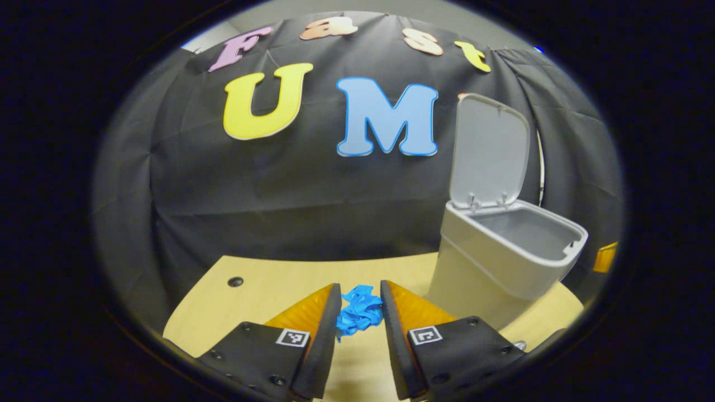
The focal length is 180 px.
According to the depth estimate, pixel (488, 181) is 26.0 centimetres from the camera.
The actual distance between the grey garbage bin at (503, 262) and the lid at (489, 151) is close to 21.6 centimetres.
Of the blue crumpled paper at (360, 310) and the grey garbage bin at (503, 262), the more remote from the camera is the grey garbage bin.
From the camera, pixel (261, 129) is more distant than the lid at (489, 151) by 22.4 centimetres.
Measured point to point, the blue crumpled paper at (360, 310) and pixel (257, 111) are 63.7 centimetres apart.
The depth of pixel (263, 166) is 51.1 centimetres.
